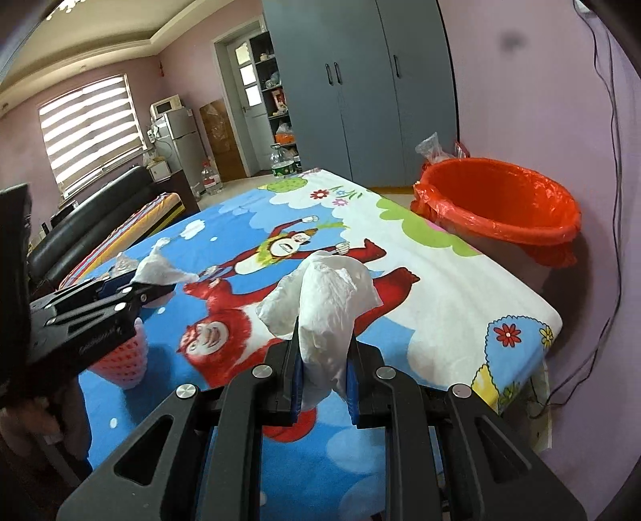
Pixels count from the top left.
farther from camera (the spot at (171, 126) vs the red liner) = spot at (171, 126)
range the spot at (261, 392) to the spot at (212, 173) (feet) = 11
